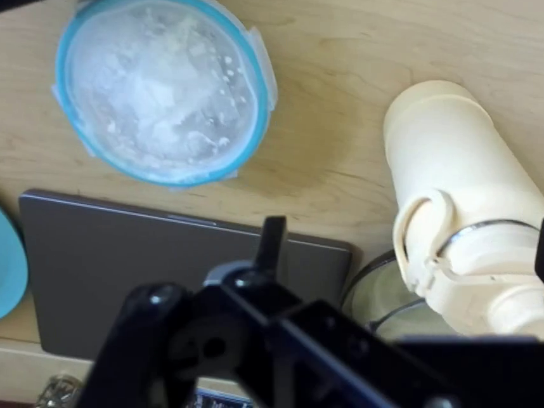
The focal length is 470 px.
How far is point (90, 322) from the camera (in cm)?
57.2
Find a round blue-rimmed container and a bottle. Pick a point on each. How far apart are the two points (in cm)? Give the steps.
Round blue-rimmed container: pixel (165, 85), depth ≈ 36.0 cm
Bottle: pixel (453, 148), depth ≈ 31.1 cm
Gap in the image plane ≈ 21.5 cm
Depth gap = 36.0 - 31.1 = 4.9 cm
Straight-line distance = √(gap in the image plane² + depth gap²) = √(21.5² + 4.9²) = 22.1 cm
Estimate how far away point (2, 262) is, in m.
0.535
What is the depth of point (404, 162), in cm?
33.9
